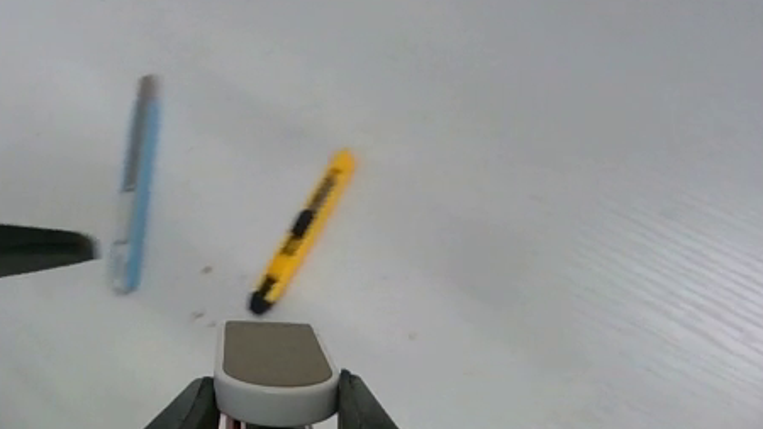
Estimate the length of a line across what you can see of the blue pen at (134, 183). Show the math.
Real size ≈ 14.2 cm
Endpoints: (122, 293), (147, 77)
Size in pixels = √((147 - 122)² + (293 - 77)²) = 217 px
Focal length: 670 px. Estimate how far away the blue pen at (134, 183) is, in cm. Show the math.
Distance from the camera = focal length × real size / size in pixels = 670 × 14.2 / 217 = 43.8 cm
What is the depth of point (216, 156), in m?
0.41
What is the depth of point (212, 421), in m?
0.12
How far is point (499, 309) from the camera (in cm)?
32.5
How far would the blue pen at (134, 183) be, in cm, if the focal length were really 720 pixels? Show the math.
Distance from the camera = focal length × real size / size in pixels = 720 × 14.2 / 217 = 47.1 cm
